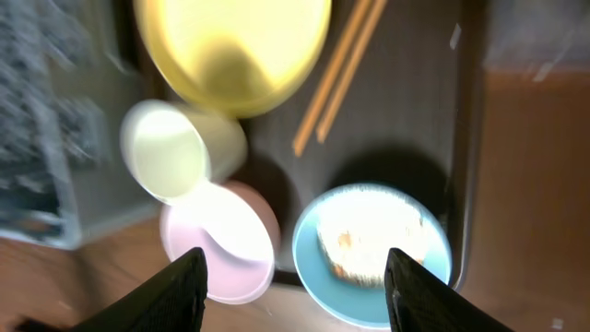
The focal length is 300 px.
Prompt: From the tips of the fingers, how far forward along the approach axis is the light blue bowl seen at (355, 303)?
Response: 120 millimetres

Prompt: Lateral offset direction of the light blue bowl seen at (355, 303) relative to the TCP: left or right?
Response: right

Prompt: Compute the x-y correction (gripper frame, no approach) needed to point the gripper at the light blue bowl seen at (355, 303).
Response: right: 56 millimetres, down: 153 millimetres

